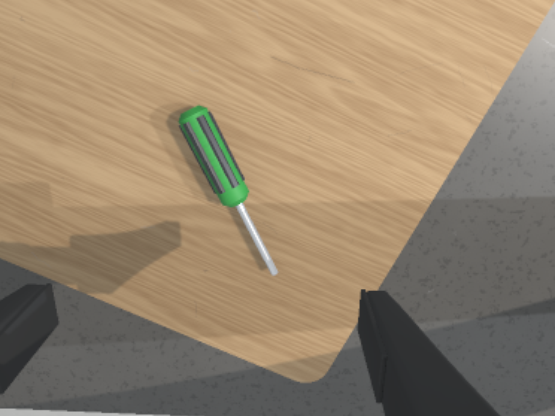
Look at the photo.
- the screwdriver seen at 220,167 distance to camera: 20.7 cm
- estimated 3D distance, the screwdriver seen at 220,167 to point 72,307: 14.1 cm
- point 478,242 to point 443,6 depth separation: 4.2 cm
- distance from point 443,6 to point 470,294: 15.9 cm
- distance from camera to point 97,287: 25.5 cm
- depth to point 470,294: 24.4 cm
